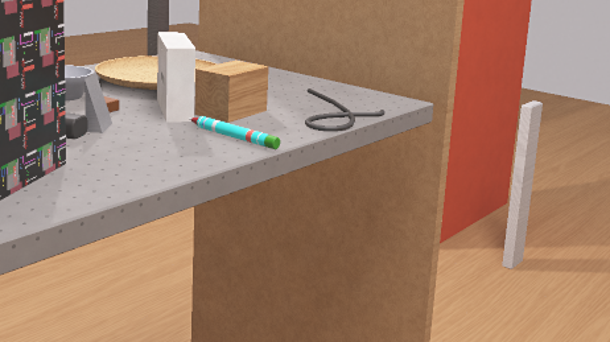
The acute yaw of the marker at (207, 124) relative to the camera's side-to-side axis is 37 deg.
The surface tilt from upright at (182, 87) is 0 deg.
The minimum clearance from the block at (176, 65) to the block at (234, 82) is 0.5cm.
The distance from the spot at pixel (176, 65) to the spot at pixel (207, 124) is 8.5cm.
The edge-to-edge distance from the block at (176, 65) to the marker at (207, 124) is 1.2cm.
